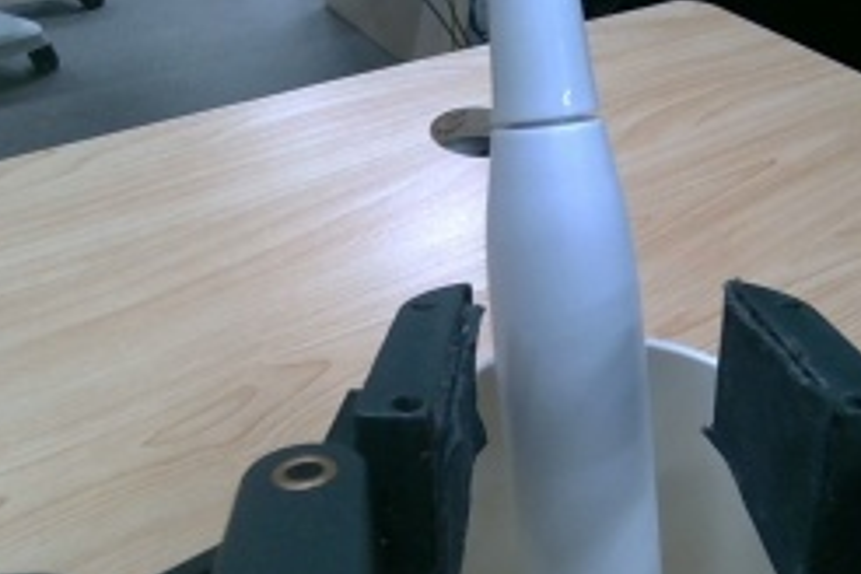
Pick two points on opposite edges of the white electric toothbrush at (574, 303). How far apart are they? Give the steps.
Actual size ≈ 1.9 cm
Edge pixels: (495, 311), (638, 298)
Apparent size = √((638 - 495)² + (311 - 298)²) = 144 px
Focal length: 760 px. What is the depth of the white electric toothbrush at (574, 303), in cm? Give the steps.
Distance = focal length × actual size / apparent size = 760 × 1.9 / 144 = 10.0 cm
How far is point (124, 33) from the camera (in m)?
1.771
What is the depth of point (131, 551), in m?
0.203
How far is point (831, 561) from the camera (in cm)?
7.7
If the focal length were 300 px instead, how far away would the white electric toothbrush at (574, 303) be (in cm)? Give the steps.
Distance = focal length × actual size / apparent size = 300 × 1.9 / 144 = 4.0 cm
